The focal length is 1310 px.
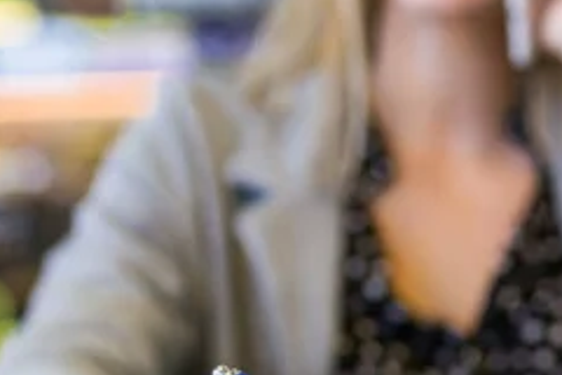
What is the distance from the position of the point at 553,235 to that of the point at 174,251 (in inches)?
15.1

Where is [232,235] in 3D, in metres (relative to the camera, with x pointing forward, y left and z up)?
(1.30, 0.05, -0.05)

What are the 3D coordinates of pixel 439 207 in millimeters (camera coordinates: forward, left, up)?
(1341, -163, -20)

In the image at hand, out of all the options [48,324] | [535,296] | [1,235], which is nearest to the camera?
[48,324]

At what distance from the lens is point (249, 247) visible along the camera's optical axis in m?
1.25

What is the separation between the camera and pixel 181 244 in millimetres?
1275

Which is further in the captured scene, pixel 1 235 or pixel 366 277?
pixel 1 235

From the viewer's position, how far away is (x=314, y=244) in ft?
4.11

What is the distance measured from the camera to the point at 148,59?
9465 mm

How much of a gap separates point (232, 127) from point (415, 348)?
0.96 feet

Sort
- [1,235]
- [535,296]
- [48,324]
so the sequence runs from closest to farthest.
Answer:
[48,324] < [535,296] < [1,235]

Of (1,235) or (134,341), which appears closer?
(134,341)

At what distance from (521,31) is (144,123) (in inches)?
15.2

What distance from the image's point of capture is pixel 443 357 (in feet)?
4.06

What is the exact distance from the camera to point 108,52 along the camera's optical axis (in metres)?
9.46

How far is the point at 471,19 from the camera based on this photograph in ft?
4.48

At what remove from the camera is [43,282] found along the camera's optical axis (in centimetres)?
122

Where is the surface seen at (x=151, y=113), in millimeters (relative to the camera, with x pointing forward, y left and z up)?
(1355, 130, 74)

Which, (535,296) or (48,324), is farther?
(535,296)

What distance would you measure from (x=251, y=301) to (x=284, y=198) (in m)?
0.11

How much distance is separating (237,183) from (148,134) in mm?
114

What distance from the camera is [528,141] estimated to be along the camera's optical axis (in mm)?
1391

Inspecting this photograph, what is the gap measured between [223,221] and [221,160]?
0.06 meters
